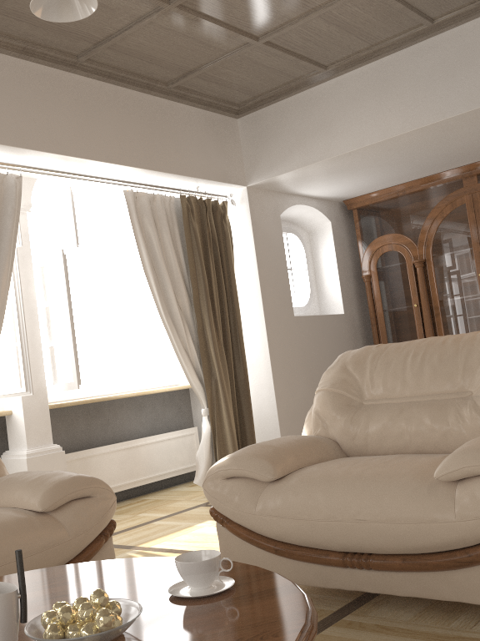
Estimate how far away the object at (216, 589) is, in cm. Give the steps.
Edges: (168, 591), (234, 583)
Physical size: about 14.9 cm
Apparent size = sqrt((234 - 168)^2 + (591 - 583)^2) = 66 px
Focal length: about 740 px
Depth = focal length * physical size / apparent size = 740 * 14.9 / 66 = 167.1 cm
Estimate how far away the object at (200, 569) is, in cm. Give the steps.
Edges: (175, 564), (232, 564)
Physical size: about 12.6 cm
Apparent size = 232 - 175 = 57 px
Depth = focal length * physical size / apparent size = 740 * 12.6 / 57 = 163.6 cm
